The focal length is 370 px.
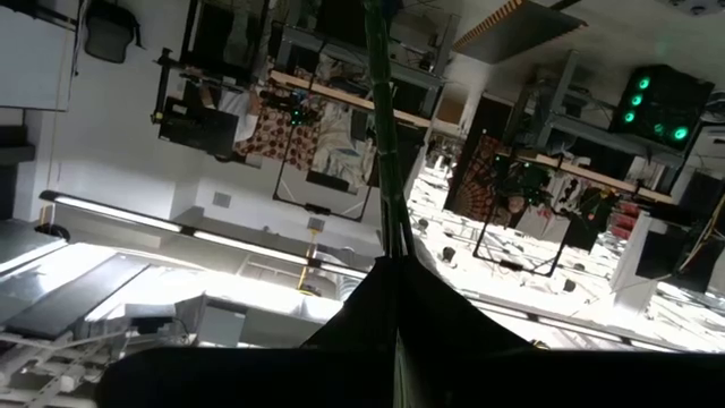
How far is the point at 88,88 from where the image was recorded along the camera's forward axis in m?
3.684

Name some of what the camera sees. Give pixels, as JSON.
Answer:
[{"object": "stalk", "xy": [383, 147]}]

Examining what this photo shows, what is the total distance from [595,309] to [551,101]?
2.793 metres

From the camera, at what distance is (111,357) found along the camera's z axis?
96.33 inches

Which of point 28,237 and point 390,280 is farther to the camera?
point 28,237

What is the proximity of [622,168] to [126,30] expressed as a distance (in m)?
4.913

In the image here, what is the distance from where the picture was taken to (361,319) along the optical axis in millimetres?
66

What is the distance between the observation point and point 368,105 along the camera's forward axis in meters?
2.762

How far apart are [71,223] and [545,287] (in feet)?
16.739

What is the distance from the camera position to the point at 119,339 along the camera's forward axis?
2.554m

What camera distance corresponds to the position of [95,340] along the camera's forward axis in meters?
2.440

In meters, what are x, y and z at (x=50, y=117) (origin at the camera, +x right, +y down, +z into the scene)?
(-3.187, -0.912, 3.664)

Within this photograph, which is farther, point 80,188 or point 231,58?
point 80,188

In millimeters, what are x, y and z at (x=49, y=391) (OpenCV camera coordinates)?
(-1813, 1052, 2082)

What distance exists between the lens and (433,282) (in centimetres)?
8.4

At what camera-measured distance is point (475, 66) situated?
12.080 feet

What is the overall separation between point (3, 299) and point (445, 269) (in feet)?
13.141

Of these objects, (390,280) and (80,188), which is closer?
(390,280)
